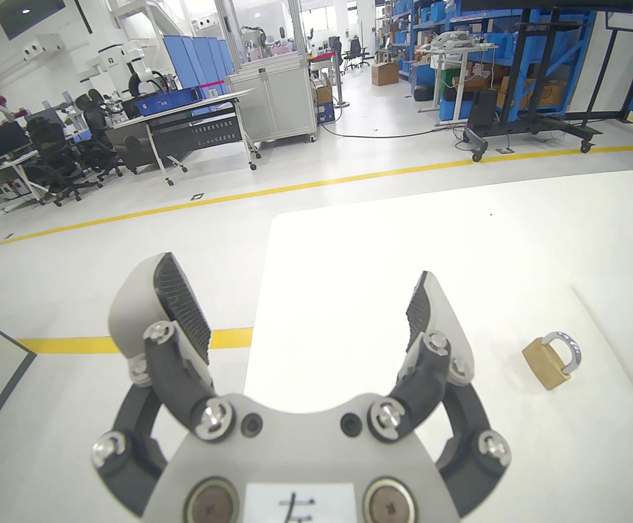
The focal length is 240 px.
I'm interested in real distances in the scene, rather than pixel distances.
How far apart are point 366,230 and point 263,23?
3.26 metres

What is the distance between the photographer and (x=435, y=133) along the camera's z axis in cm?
248.8

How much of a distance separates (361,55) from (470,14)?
455.8cm

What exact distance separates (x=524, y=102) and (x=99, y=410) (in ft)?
12.99

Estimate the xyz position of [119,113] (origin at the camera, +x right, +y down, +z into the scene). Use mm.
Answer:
(-2496, -1955, 2959)

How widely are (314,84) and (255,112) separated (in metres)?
0.99

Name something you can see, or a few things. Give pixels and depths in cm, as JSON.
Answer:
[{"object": "padlock", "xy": [551, 365], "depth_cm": 21.3}]

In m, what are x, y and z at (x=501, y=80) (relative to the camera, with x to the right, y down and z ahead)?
(1.960, -1.825, 2.197)

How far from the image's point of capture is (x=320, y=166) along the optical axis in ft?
7.80

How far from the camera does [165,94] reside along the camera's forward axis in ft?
7.22

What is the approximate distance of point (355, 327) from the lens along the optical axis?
30.9 cm

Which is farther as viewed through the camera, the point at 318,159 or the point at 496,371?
the point at 318,159

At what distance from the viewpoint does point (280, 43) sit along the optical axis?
2536mm

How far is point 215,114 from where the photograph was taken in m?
2.42

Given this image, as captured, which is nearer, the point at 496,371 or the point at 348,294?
the point at 496,371

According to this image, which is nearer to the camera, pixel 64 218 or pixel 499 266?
pixel 499 266

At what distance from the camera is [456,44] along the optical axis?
2.19 metres

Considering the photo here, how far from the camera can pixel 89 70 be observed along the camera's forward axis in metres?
2.86
